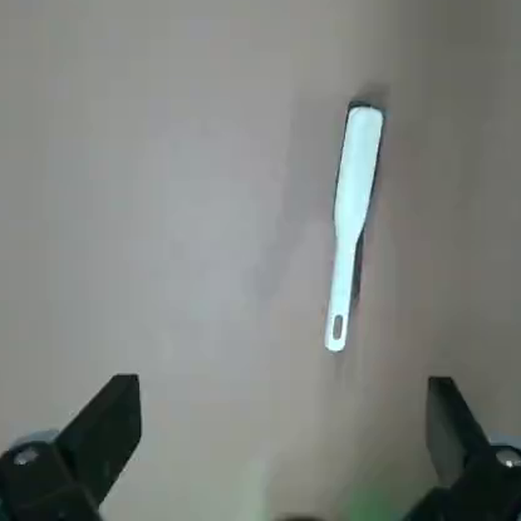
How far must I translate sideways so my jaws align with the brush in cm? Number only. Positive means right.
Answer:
4.4
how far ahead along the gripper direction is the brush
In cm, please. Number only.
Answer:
40.1
